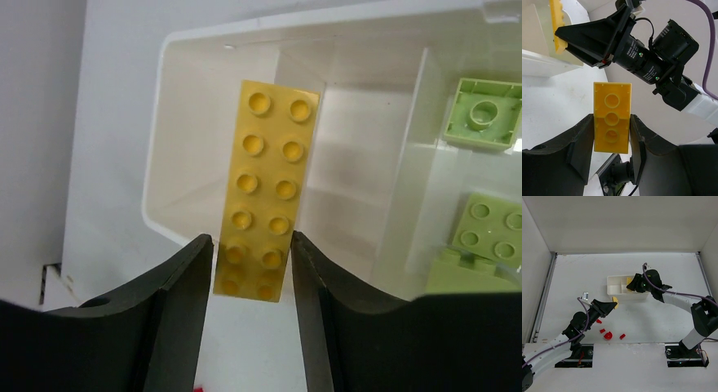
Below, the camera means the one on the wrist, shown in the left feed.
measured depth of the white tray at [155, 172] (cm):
25
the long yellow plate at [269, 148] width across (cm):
3
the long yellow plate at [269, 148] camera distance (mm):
131
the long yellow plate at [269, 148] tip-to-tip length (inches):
4
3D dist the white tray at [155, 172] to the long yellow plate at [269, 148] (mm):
143
